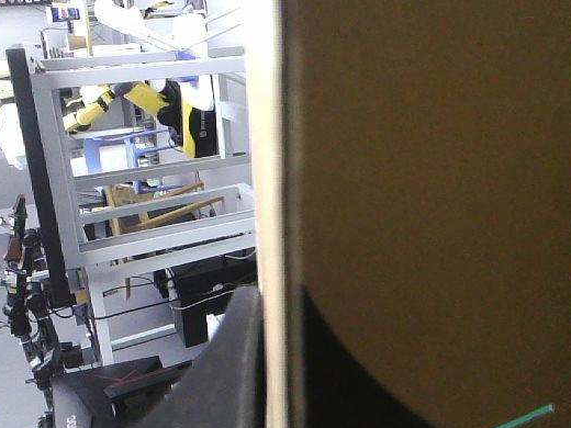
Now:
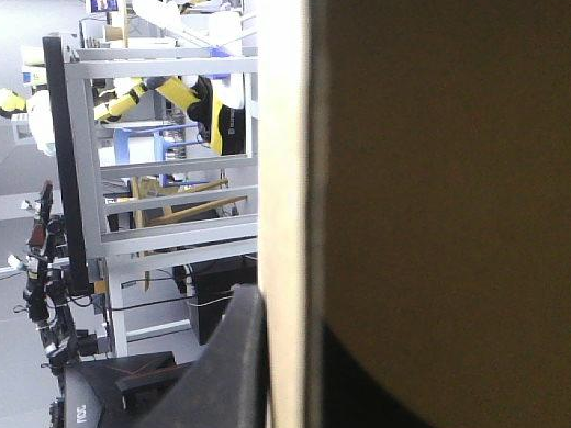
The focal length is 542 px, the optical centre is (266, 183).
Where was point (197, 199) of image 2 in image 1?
[173, 203]
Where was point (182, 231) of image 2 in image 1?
[161, 235]
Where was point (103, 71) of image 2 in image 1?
[70, 81]
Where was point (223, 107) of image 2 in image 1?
[193, 109]
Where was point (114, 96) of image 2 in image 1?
[82, 105]
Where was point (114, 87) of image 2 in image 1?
[81, 96]
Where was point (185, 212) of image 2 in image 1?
[162, 217]
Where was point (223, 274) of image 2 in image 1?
[205, 276]
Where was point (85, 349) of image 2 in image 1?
[69, 361]
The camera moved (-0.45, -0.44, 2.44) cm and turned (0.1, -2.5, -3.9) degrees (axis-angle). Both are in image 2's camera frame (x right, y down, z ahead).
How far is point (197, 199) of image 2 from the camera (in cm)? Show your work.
Match in image 1: (173, 203)
Lens distortion: small
Without the rotation = (173, 203) rotated by (-0.1, 2.5, 3.9) degrees = (196, 198)
Shift in x = 196 − 197 = -1 px, too small to triangulate
Estimated depth ≈ 325.3 cm
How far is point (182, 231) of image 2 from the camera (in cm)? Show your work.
Match in image 1: (161, 235)
Lens distortion: small
Without the rotation = (161, 235) rotated by (-0.1, 2.5, 3.9) degrees = (182, 229)
Shift in y = 229 − 231 = -2 px, too small to triangulate
Estimated depth ≈ 196.8 cm
